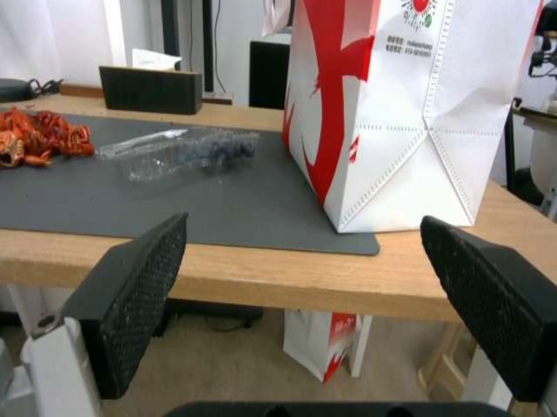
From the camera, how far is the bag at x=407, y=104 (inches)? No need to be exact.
12 inches
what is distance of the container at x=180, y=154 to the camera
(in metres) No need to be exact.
0.45 metres
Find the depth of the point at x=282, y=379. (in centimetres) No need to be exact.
109 centimetres
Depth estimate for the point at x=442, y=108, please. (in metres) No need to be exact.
0.31 metres
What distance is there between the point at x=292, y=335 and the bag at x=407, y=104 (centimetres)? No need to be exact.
97 centimetres
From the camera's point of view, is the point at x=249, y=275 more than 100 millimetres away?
yes
